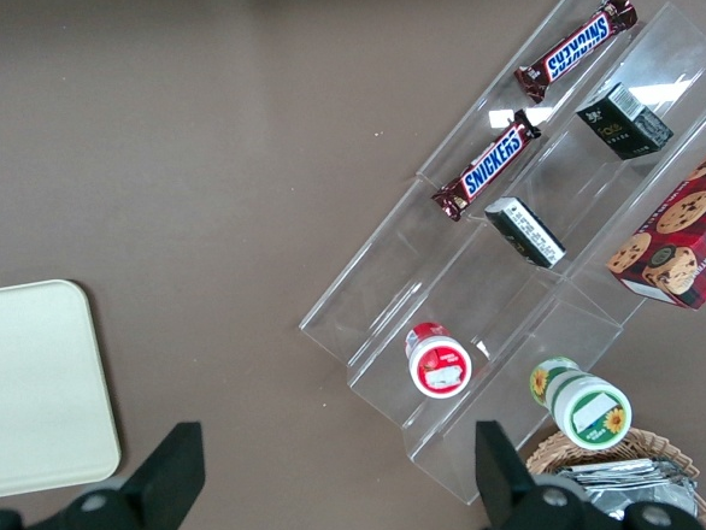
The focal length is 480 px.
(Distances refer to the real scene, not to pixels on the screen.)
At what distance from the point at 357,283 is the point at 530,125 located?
0.267 m

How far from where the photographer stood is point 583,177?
57.2cm

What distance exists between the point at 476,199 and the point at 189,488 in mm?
449

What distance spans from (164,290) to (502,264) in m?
0.418

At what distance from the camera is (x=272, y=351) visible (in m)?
0.606

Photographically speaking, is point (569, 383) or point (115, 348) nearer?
point (569, 383)

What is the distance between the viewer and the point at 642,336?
1.945 ft

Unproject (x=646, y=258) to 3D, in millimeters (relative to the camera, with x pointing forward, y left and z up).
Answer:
(385, -241, 5)

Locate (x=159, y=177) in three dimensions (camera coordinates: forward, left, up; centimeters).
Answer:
(58.6, 23.2, 10.5)

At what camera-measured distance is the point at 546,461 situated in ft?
1.916

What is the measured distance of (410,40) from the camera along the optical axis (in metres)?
0.570

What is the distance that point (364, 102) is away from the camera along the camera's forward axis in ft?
1.893

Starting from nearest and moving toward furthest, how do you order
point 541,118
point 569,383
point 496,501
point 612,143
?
point 496,501, point 569,383, point 612,143, point 541,118

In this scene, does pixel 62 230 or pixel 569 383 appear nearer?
pixel 569 383

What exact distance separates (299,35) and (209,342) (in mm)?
389

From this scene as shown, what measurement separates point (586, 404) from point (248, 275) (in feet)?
1.308

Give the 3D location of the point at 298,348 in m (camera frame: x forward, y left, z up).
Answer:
(0.605, 0.069, -0.105)

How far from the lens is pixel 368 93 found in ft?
1.890

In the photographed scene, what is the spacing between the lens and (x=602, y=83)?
0.479m

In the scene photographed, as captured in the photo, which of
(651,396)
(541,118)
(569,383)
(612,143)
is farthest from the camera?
(651,396)

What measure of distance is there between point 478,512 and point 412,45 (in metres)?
0.605

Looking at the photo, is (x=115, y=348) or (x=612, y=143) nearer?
(x=612, y=143)

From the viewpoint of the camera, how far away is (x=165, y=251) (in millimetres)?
594
